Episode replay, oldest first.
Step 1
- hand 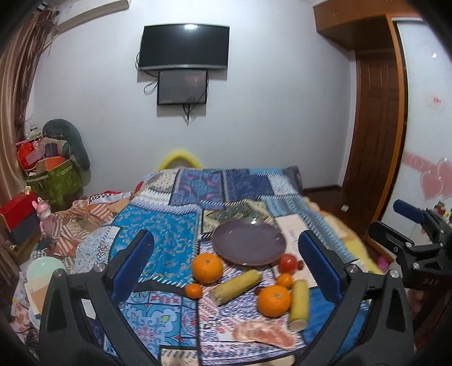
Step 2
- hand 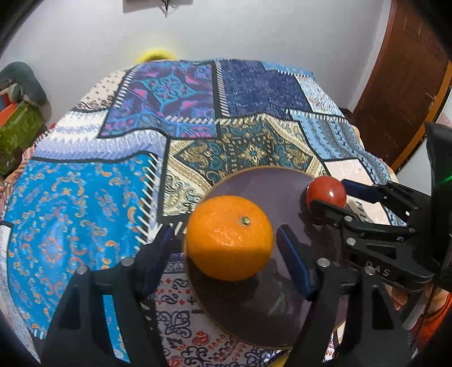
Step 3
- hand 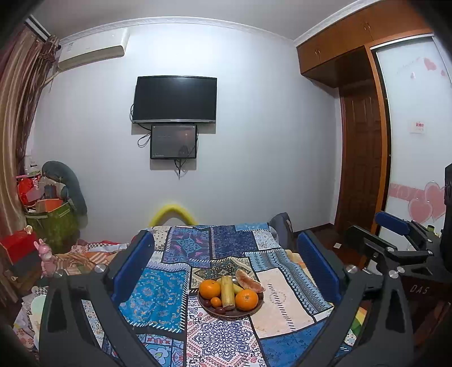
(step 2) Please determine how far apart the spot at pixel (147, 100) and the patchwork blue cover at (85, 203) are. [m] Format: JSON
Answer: {"result_m": 0.19}
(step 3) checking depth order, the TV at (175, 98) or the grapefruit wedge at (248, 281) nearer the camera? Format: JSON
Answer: {"result": "grapefruit wedge"}
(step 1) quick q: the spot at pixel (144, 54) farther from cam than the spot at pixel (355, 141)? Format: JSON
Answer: {"result": false}
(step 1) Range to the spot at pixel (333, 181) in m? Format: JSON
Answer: {"result_m": 2.09}
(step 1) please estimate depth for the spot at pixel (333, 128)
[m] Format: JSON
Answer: {"result_m": 1.75}
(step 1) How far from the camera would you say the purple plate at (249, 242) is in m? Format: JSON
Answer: {"result_m": 0.44}
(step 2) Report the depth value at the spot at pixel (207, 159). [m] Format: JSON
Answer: {"result_m": 0.22}
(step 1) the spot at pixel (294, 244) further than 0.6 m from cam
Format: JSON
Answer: {"result": false}
